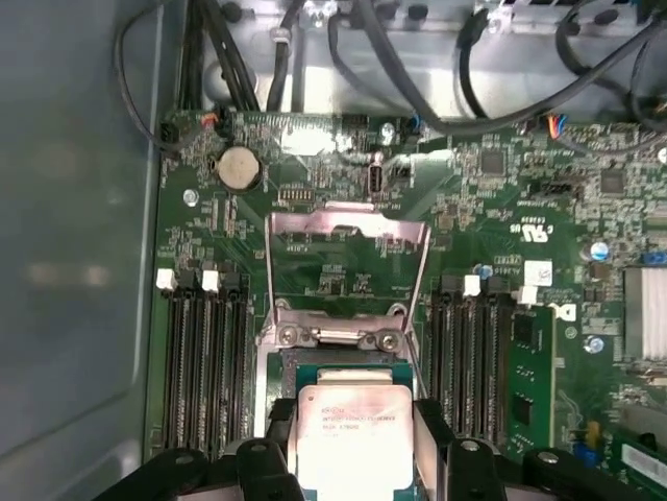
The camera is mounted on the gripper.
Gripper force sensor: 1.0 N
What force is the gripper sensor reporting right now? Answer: 1.0 N
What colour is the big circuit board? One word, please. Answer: Green
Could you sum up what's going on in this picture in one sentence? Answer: A black gripper is holding a metal-topped processor over an open socket on a green computer motherboard inside a metal chassis.
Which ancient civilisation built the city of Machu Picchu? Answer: Machu Picchu was built by the Inca in the fifteenth century.
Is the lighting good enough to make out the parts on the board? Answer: Yes, the scene is lit well enough to make out the parts, though there are some bright reflections on the metal.
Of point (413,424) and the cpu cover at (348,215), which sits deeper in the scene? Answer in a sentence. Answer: In this photo, of point (413,424) and the cpu cover at (348,215), the more distant one is the cpu cover at (348,215).
